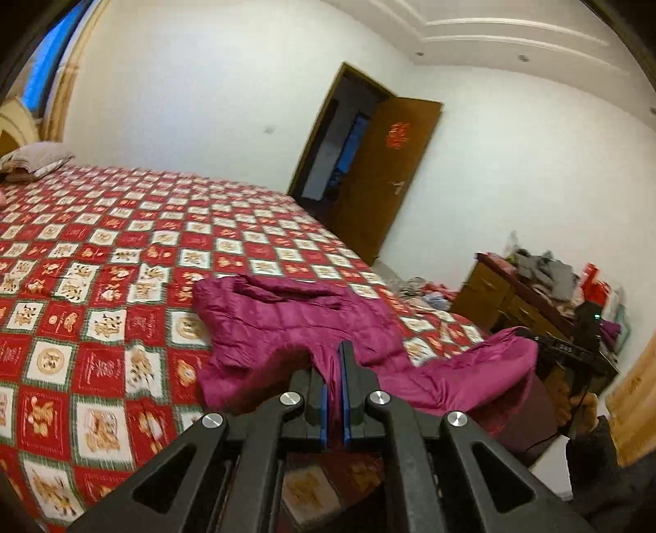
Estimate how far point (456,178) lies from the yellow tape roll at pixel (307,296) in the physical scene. not in this picture
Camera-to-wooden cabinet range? ~119 cm
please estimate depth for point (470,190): ~185 cm
